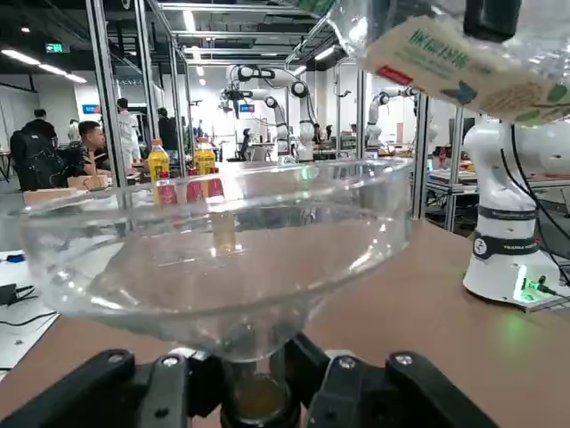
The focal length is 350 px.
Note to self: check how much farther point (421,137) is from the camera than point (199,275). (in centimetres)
About 164.9 cm.
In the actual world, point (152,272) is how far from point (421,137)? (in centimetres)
About 184.8 cm.
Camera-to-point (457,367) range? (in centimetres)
About 56.6 cm.
